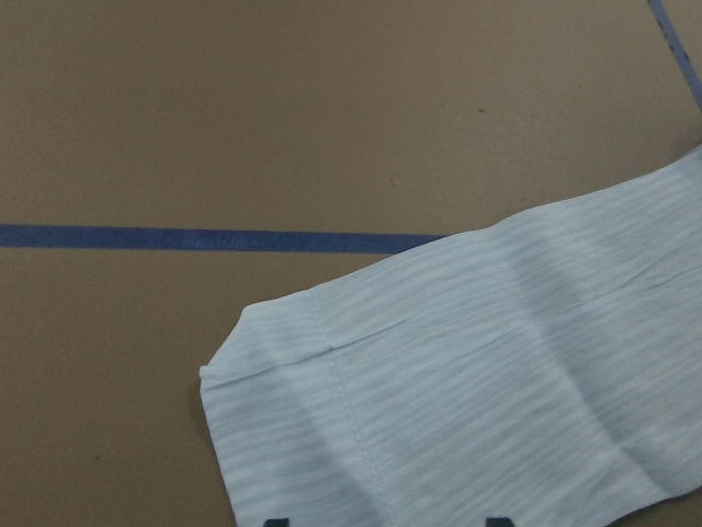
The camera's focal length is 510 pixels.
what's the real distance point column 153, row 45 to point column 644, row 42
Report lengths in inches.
about 11.3 inches
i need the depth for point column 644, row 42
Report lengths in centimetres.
about 31.4 centimetres
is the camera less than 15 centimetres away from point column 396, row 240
no
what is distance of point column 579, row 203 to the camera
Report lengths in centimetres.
about 24.7 centimetres
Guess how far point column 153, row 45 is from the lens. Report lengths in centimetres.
about 24.8 centimetres
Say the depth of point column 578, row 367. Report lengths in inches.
about 8.1 inches
